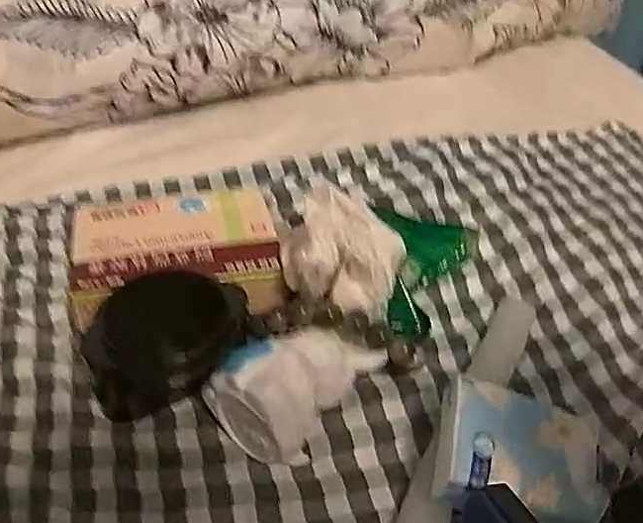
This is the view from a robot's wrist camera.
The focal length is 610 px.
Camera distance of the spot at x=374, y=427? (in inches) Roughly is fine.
10 in.

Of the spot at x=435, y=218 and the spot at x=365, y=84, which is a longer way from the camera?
The spot at x=365, y=84.

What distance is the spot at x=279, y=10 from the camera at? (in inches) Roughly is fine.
17 in.

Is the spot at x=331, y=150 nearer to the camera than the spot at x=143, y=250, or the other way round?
The spot at x=143, y=250.

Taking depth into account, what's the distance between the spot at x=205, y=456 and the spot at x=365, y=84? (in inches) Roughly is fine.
14 in.

